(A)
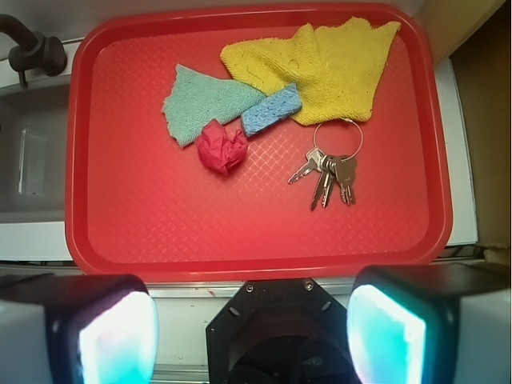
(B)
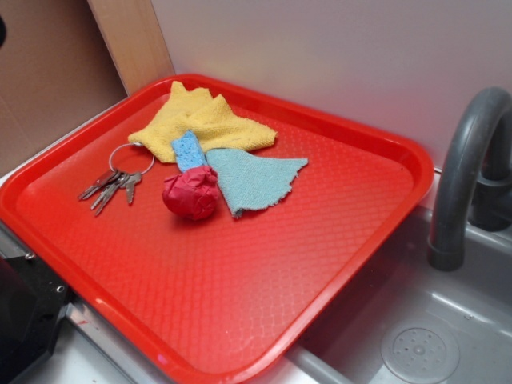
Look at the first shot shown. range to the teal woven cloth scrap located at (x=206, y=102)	28 centimetres
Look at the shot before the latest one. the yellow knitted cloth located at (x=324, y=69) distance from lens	27 centimetres
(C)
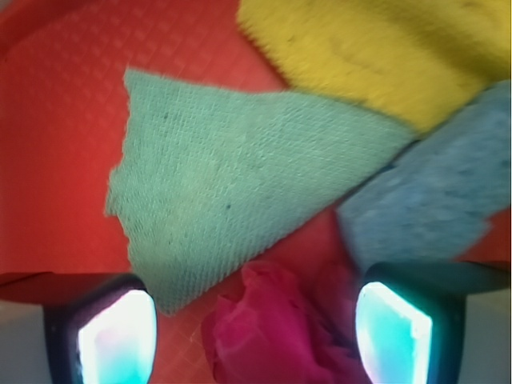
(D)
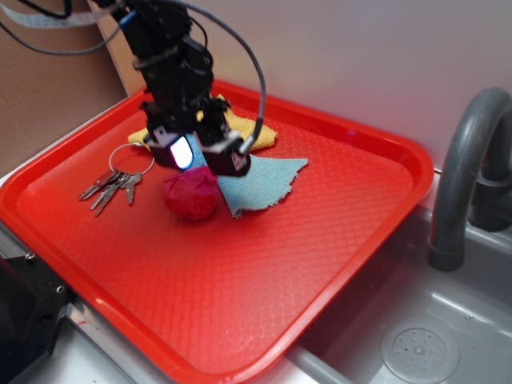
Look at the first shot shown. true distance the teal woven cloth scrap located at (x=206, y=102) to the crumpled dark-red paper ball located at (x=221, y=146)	6 centimetres
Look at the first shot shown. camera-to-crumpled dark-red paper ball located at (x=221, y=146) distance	26 centimetres
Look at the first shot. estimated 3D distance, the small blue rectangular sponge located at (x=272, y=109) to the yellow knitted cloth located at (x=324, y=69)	7 centimetres
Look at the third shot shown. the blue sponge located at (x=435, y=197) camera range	7 centimetres
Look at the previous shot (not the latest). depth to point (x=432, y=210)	7 centimetres
